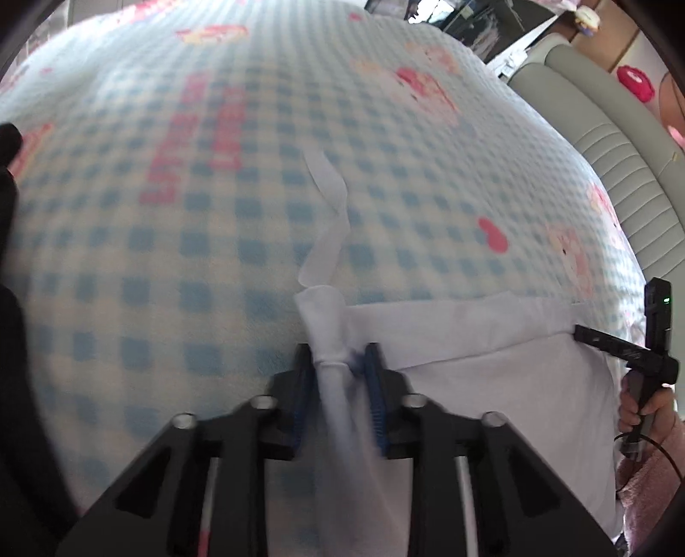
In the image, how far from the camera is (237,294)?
6.65 inches

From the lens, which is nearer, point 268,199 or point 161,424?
point 161,424

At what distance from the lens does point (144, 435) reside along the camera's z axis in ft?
0.32

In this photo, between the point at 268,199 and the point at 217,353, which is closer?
the point at 217,353

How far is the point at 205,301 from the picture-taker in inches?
6.36

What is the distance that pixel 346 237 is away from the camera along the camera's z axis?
217 millimetres

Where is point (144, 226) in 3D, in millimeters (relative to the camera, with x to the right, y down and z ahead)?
(-156, -47, 169)

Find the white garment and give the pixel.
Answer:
[492,377]

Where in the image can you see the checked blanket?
(214, 236)

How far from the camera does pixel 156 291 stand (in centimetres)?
15.2

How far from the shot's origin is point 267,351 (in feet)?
0.50

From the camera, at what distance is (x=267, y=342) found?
0.517 feet

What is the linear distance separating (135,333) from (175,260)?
0.207 feet

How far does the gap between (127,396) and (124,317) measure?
0.05 meters

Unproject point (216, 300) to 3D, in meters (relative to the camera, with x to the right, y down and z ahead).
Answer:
(-0.080, 0.011, 0.164)

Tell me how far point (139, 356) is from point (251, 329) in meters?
0.08

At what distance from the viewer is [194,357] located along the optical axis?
138mm

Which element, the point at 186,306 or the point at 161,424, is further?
the point at 186,306

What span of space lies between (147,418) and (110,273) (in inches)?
4.28

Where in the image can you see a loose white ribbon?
(338, 218)
